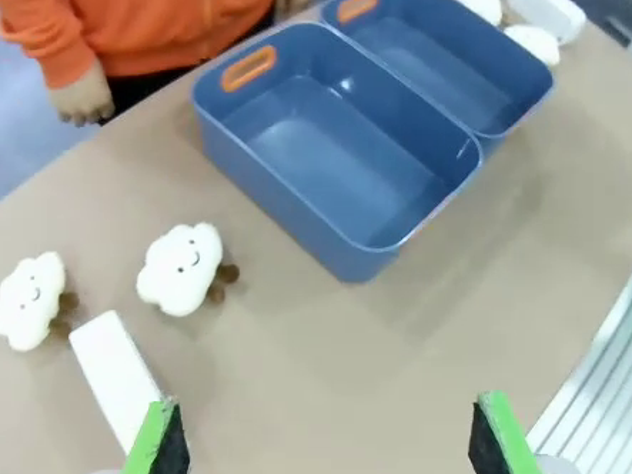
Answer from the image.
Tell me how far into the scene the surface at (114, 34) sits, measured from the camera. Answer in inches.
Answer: approximately 25 in
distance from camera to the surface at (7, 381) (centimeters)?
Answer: approximately 45 cm
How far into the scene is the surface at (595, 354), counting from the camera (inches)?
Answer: approximately 28 in
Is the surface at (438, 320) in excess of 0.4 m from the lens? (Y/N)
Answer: Y
